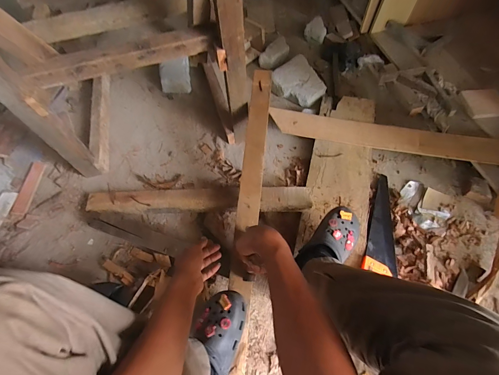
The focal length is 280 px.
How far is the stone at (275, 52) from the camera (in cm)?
115.1
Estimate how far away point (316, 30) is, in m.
1.21
